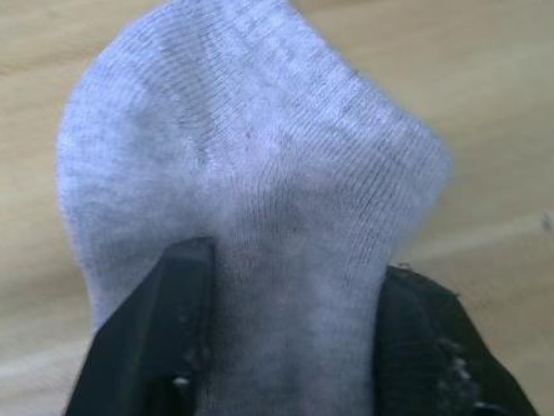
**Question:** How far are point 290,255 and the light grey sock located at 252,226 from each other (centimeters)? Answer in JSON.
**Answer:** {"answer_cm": 0.9}

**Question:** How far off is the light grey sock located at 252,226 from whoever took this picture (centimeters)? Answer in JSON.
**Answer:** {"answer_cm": 9.5}

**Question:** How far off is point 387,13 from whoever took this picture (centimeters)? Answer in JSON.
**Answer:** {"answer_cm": 13.3}

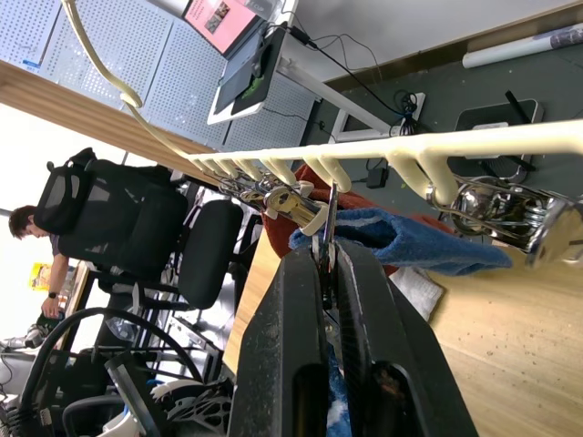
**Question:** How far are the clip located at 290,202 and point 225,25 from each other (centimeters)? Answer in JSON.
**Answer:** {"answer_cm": 136.4}

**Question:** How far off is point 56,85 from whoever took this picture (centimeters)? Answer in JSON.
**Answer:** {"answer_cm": 36.4}

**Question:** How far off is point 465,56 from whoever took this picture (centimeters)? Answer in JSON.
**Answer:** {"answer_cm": 129.0}

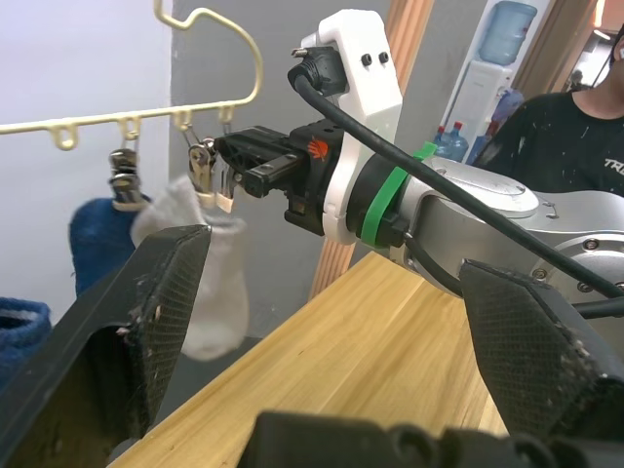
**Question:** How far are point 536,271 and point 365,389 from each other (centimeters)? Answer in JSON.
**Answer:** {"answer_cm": 27.3}

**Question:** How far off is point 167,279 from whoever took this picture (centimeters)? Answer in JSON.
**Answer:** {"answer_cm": 7.1}

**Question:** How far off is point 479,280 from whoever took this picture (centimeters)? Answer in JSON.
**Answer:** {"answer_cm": 9.8}

